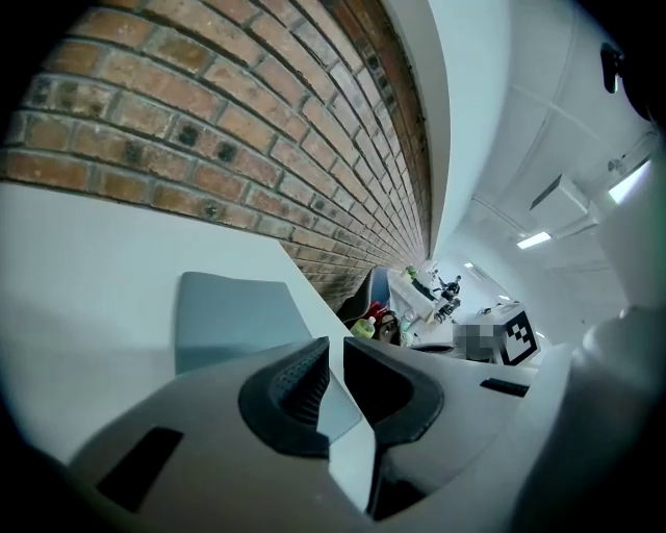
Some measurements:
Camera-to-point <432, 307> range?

150.7 cm.

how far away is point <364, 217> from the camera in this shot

69.7 cm.

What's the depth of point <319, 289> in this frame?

87.7 cm.

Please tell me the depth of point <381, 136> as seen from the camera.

43.6 cm.

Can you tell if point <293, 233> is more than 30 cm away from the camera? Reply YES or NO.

YES.

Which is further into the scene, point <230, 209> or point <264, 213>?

Point <264, 213>.

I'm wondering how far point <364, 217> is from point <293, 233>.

36.0 cm.

